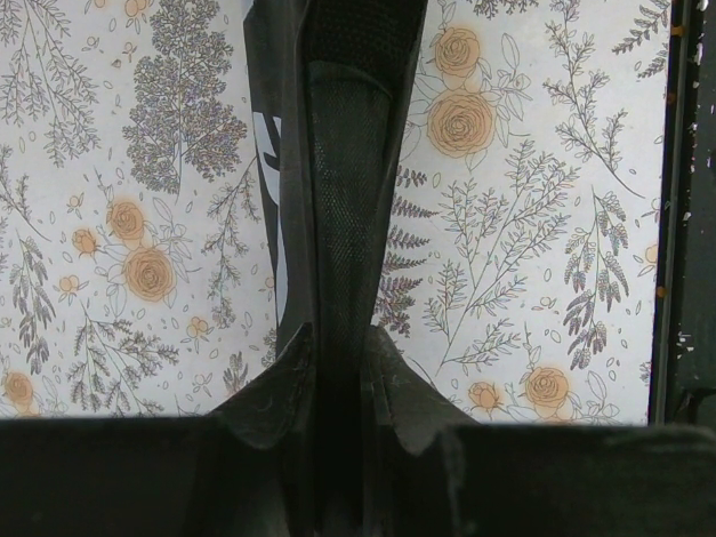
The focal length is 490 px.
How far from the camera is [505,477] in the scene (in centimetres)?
3.2

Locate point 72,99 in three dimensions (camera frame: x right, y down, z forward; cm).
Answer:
(-20.0, -11.8, 34.1)

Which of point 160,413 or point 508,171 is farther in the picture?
point 160,413

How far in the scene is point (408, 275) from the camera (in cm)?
31.8

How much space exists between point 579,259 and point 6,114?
40.7 cm

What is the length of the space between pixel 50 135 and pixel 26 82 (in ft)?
0.130

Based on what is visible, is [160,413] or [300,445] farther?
[160,413]

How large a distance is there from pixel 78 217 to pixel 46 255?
0.139ft

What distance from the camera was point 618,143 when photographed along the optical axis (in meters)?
0.283

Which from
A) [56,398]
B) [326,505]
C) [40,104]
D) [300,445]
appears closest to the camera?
[300,445]

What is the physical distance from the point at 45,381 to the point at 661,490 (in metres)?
0.450

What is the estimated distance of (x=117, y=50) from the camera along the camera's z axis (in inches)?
12.96

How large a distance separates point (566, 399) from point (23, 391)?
412 mm

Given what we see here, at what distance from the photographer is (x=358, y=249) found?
10.7cm

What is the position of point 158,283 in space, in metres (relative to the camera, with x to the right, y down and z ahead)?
(-0.144, 0.011, 0.352)

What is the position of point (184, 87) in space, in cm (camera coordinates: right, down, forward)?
(-11.5, -12.0, 32.5)

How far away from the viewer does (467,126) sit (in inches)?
11.69

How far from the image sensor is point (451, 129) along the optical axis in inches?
11.76

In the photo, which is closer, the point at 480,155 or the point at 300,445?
the point at 300,445

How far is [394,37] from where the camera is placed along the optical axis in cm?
10.4

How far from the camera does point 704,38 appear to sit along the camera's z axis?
26.7 centimetres

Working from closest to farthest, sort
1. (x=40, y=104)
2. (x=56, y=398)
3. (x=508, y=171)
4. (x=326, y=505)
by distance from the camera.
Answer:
(x=326, y=505) < (x=508, y=171) < (x=40, y=104) < (x=56, y=398)

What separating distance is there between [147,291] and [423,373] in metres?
0.205
